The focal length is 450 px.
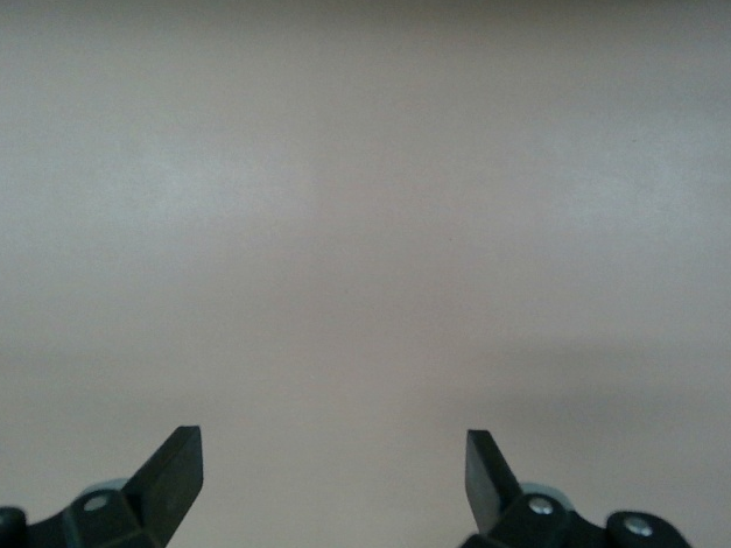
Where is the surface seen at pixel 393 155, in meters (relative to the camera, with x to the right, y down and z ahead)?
(0.033, -0.140, 0.535)

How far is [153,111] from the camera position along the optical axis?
0.538 meters

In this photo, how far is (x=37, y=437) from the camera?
22.63 inches

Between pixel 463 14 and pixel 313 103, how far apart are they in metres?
0.202

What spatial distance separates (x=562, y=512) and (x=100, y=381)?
606mm

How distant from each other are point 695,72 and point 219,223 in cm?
58.4

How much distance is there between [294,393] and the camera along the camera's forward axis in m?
0.562

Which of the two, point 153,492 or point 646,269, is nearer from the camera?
point 153,492

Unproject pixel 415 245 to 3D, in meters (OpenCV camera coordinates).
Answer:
(0.060, -0.034, 0.543)

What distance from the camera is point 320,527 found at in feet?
1.883

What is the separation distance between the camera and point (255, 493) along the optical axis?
0.574m

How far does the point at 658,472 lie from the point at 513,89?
502mm

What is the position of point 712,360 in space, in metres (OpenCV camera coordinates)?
(0.422, 0.106, 0.540)

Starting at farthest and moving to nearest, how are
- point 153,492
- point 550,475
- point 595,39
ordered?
point 550,475 → point 595,39 → point 153,492

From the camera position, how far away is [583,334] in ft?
1.784

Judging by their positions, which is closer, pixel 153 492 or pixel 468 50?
pixel 153 492

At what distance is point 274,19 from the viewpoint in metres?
0.526

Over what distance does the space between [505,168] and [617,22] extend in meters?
0.207

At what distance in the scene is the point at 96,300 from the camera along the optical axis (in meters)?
0.559

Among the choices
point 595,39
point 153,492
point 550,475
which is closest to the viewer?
point 153,492

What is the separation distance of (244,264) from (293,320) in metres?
0.091

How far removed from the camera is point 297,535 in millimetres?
576

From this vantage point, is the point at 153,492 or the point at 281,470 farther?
the point at 281,470
